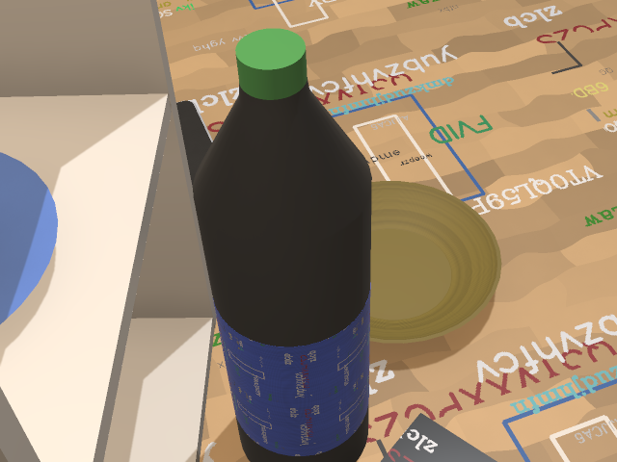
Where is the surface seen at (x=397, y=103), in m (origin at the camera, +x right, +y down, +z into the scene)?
(0.084, -0.120, 0.838)

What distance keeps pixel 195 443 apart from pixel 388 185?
0.268 meters

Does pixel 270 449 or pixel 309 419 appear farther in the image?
pixel 270 449

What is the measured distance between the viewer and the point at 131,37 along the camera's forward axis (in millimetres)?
477

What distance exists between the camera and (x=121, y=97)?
1.652 feet

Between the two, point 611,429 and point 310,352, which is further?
point 611,429

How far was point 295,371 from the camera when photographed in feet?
1.572

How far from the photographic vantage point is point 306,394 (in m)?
0.497

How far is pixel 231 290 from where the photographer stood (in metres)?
0.444

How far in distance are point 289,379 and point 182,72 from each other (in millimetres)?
479

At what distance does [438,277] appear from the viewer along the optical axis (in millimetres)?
686

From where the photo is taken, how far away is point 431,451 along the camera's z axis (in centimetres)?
56.3

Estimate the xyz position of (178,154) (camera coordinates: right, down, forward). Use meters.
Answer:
(-0.078, -0.046, 0.538)

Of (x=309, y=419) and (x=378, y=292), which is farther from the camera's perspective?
(x=378, y=292)

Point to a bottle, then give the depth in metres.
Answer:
[288, 260], 0.413 metres

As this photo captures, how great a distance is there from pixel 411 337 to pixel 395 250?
10.0 centimetres

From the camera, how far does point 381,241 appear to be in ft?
2.344

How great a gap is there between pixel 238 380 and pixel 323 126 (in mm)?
180
